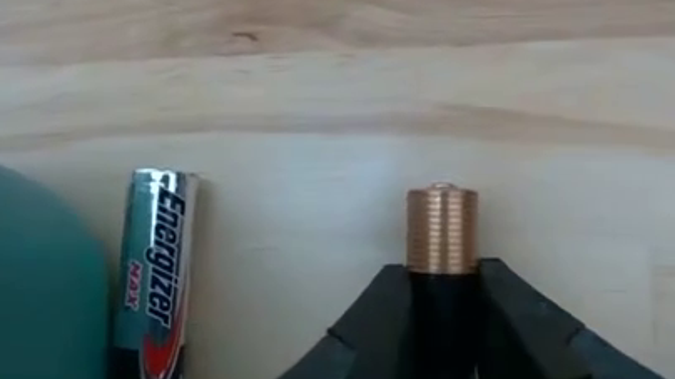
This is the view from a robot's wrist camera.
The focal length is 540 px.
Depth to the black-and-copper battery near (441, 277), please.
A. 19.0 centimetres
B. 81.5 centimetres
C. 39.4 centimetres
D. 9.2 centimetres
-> D
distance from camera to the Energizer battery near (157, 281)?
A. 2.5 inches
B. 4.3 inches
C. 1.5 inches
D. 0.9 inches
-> B
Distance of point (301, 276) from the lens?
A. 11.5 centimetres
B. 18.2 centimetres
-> A
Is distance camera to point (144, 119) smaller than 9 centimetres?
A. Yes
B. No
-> B
